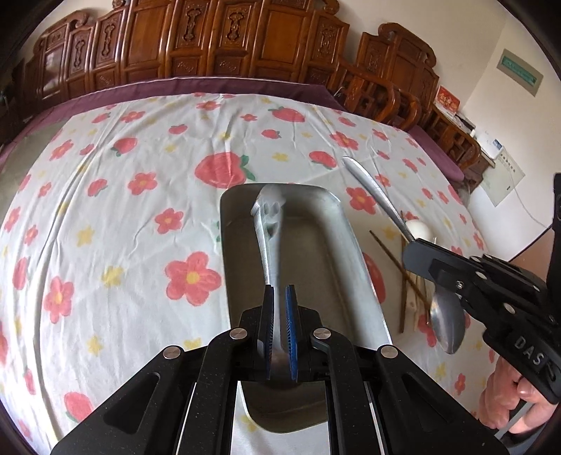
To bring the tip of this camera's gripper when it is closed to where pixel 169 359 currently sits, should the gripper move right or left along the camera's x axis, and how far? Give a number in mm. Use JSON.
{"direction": "left", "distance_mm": 40}

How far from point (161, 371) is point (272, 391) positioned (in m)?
0.136

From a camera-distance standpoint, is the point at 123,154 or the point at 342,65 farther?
the point at 342,65

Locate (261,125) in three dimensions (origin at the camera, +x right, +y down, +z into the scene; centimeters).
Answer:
(-3.6, -21.6, 37.1)

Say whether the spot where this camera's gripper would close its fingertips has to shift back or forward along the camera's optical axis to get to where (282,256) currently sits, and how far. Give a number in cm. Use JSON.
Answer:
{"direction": "forward", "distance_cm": 9.9}

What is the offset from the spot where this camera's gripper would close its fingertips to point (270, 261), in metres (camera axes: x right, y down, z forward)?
(-0.006, -0.019, 0.015)

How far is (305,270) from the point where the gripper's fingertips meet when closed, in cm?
10.1

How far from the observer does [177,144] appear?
0.295 metres

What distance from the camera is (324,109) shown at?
501 mm

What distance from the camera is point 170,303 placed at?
0.175 meters

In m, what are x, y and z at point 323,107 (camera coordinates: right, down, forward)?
(0.118, -0.358, 0.506)

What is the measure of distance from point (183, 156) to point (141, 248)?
0.514 ft

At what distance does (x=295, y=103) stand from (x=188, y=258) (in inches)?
18.84

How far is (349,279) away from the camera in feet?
0.671

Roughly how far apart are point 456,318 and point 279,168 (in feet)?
0.944

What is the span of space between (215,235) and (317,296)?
0.126 meters

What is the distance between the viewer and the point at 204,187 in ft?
0.848

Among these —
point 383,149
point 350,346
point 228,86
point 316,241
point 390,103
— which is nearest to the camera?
point 350,346

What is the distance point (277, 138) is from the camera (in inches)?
14.02

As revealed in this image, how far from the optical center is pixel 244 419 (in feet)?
0.437

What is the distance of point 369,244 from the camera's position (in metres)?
0.270

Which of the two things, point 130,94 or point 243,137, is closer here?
point 243,137

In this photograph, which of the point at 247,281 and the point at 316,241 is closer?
the point at 247,281

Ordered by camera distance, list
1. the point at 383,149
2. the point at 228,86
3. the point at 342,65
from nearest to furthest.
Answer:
the point at 383,149 < the point at 228,86 < the point at 342,65

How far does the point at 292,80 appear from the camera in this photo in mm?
931

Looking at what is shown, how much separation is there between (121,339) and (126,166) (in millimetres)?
241

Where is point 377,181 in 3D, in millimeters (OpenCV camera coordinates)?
(179, -105, 359)
